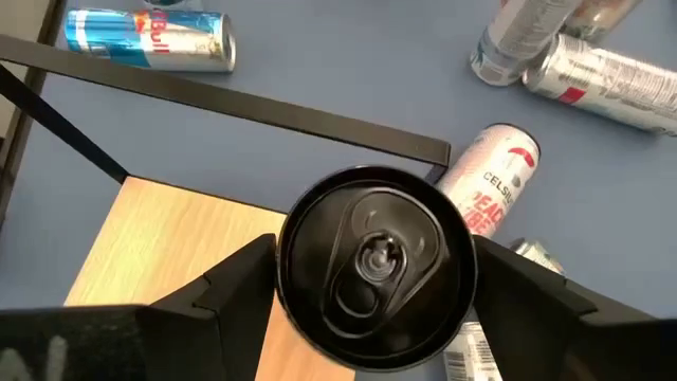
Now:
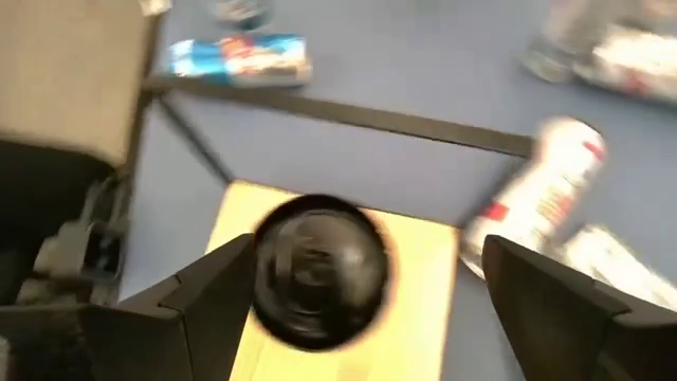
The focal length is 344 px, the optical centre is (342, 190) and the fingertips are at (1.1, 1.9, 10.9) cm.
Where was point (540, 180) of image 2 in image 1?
[469, 186]
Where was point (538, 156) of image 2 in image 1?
[469, 160]
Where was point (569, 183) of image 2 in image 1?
[498, 190]
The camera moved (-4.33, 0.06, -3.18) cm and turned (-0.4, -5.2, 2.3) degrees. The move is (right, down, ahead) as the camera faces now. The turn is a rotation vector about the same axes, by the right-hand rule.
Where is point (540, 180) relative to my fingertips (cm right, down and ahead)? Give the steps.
Same point in image 1: (469, 186)
Lens distortion: small
Without the rotation = (469, 186) rotated by (0.4, 5.2, -2.3) degrees = (505, 177)
Disparity in x = 505 - 540 = -35 px
Pixels from centre = 505 - 342 = 163 px
Depth = (focal length * move right - pixels from centre * move ahead) / disparity = (344 * (-4.33) - 163 * (-3.18)) / (-35) = (-1489.52 - (-518.34)) / (-35) = -971.18 / (-35) = 27.7 cm
Right of the camera = (x - centre x) * depth / focal length = (540 - 342) * 27.7 / 344 = 15.9 cm
Down from the camera = (y - centre y) * depth / focal length = (180 - 190) * 27.7 / 344 = -0.8 cm
From the fingertips = (right, down, depth) - fingertips = (15.9, -0.8, 27.7) - (1.1, 1.9, 10.9) = (14.8, -2.7, 16.8) cm
Between the fingers? no
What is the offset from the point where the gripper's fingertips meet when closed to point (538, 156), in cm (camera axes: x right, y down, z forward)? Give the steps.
Same point in image 1: (469, 160)
Lens distortion: small
Without the rotation = (469, 160) rotated by (0.4, 5.2, -2.3) degrees = (504, 150)
Disparity in x = 504 - 538 = -34 px
Pixels from centre = 504 - 342 = 162 px
Depth = (focal length * move right - pixels from centre * move ahead) / disparity = (344 * (-4.33) - 162 * (-3.18)) / (-34) = (-1489.52 - (-515.16)) / (-34) = -974.36 / (-34) = 28.7 cm
Right of the camera ≈ 16.6 cm
Down from the camera ≈ -2.9 cm
From the fingertips = (right, down, depth) - fingertips = (16.6, -2.9, 28.7) - (1.1, 1.9, 10.9) = (15.5, -4.8, 17.8) cm
Between the fingers? no
